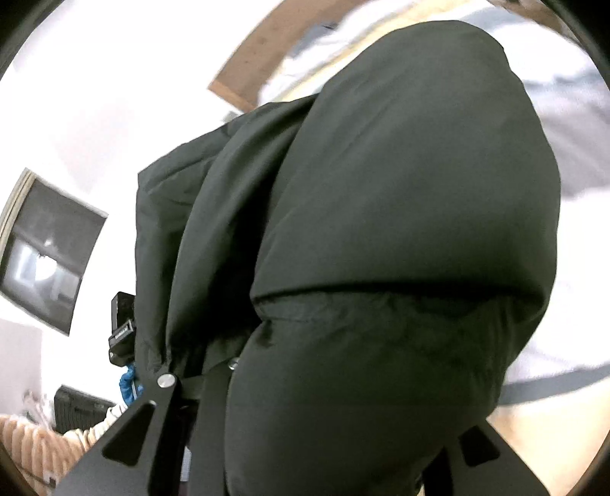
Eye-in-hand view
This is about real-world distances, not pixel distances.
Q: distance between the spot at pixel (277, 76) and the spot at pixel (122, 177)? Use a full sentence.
The actual distance between the spot at pixel (277, 76) and the spot at pixel (122, 177) is close to 129 centimeters.
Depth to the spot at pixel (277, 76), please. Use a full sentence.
The camera sees the spot at pixel (277, 76) at a depth of 108 centimeters.
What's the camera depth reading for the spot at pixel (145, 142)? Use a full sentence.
From the viewpoint of this photo, the spot at pixel (145, 142) is 138 centimeters away.
